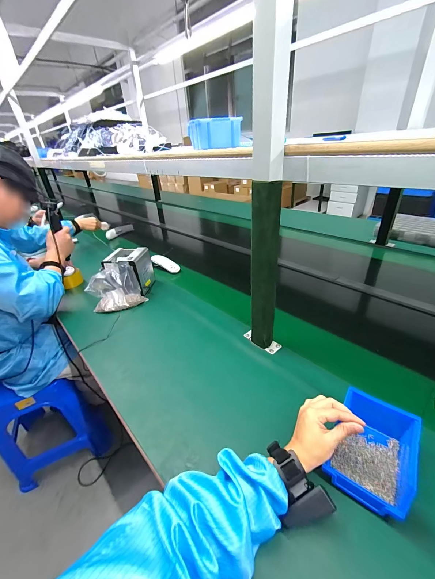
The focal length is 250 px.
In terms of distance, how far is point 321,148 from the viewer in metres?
0.388

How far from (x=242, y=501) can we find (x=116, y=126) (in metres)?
1.470

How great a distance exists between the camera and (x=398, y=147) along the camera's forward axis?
0.321m

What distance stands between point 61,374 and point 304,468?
0.898 m

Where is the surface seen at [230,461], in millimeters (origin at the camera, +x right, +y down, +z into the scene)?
(18, 253, 362)

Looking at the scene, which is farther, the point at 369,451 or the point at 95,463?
the point at 95,463

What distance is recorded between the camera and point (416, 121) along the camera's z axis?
0.856m

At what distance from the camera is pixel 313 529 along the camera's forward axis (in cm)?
34.4

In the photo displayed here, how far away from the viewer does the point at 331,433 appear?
1.171 ft

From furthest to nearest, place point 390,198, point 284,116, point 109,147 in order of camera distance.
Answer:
point 109,147, point 390,198, point 284,116

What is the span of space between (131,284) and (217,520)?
664mm

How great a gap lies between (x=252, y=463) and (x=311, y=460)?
84mm

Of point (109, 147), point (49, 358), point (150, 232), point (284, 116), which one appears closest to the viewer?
point (284, 116)

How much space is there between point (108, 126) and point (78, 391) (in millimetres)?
1216

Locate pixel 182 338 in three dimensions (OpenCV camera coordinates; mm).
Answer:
(-96, 137, 688)

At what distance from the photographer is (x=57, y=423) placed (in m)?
1.135

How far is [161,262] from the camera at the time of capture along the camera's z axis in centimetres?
105.6

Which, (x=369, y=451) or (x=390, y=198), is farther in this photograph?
(x=390, y=198)

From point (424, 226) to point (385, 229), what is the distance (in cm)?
20.9

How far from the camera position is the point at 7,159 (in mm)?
762

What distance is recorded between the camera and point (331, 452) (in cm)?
35.1

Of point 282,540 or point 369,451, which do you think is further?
point 369,451

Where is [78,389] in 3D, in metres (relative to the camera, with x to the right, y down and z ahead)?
(-0.567, 0.406, 1.004)
